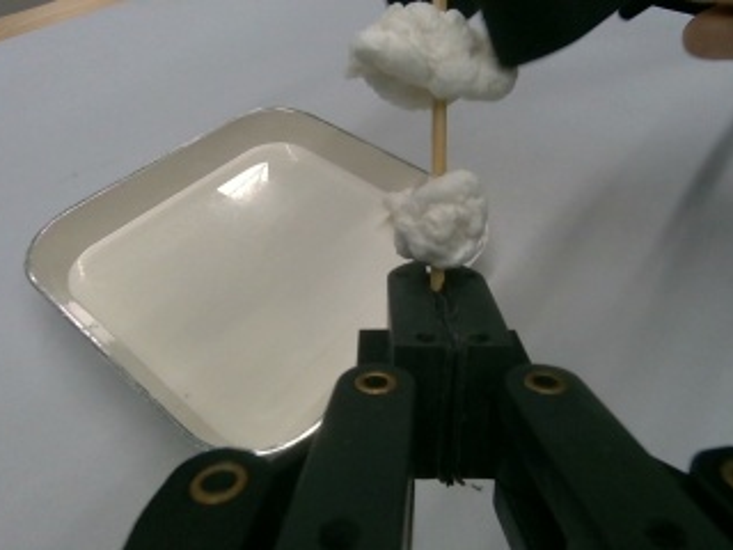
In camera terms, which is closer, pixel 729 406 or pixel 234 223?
pixel 729 406

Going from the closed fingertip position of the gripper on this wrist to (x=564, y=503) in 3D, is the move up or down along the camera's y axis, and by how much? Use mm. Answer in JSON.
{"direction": "down", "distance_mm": 17}

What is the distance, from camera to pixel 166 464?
0.166 meters

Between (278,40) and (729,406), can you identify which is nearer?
(729,406)

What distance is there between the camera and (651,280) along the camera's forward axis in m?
0.216

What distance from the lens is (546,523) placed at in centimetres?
6.0

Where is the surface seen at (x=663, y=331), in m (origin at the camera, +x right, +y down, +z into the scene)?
(0.121, 0.023, 0.199)

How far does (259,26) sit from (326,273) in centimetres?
25.3

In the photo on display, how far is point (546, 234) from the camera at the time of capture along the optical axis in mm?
234

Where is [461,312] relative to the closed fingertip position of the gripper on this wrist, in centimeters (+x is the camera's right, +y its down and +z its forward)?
(0.4, -0.1, -2.5)

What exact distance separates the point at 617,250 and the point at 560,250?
2.7 centimetres

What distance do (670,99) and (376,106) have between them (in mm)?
188

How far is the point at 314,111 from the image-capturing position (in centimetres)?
30.1

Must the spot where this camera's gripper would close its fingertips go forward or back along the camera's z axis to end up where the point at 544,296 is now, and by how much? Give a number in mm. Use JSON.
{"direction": "forward", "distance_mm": 97}

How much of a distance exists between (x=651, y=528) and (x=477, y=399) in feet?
0.111

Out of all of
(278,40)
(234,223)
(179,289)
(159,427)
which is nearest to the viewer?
(159,427)

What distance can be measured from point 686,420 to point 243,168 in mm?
227

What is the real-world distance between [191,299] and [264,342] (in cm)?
3.9

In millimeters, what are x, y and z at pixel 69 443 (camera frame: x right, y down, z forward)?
(-101, 57, 170)

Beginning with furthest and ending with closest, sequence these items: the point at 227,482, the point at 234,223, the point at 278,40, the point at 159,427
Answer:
the point at 278,40, the point at 234,223, the point at 159,427, the point at 227,482

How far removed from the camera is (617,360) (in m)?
0.190

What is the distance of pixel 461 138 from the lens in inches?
11.17

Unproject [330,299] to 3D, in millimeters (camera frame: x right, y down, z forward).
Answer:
(-15, 10, 208)

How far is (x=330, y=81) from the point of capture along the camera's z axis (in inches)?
12.74

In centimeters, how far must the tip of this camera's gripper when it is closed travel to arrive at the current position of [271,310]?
10.5

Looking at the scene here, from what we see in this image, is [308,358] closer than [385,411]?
No

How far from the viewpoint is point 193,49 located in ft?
1.150
